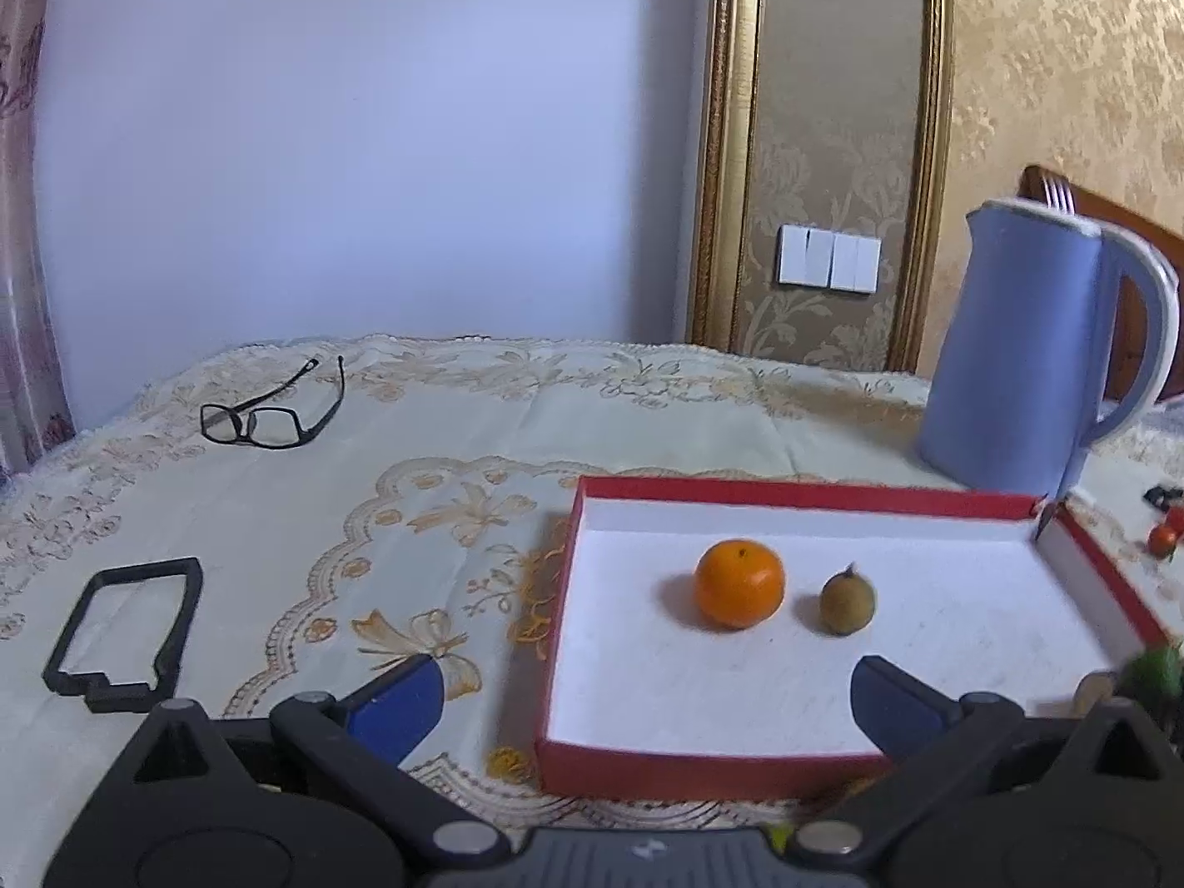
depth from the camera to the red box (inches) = 8
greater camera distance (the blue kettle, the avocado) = blue kettle
